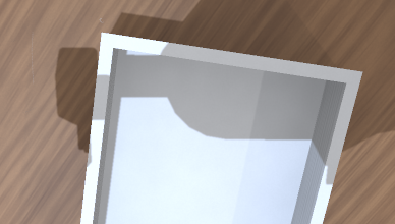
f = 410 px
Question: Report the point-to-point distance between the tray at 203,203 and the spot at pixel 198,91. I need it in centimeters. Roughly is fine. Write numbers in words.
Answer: six centimetres

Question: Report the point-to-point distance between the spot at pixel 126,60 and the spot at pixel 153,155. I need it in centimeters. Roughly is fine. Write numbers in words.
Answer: five centimetres

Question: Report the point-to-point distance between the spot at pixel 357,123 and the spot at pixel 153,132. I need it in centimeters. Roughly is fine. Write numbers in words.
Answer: ten centimetres

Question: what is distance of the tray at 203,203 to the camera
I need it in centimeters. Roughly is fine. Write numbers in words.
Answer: twenty-one centimetres

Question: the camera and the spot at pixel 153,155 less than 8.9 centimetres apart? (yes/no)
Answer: no

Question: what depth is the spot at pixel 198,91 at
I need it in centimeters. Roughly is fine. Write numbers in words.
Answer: twenty centimetres

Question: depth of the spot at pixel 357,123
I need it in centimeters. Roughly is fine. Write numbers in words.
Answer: twenty-two centimetres

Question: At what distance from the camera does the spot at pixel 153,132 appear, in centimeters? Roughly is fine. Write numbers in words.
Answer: twenty-one centimetres

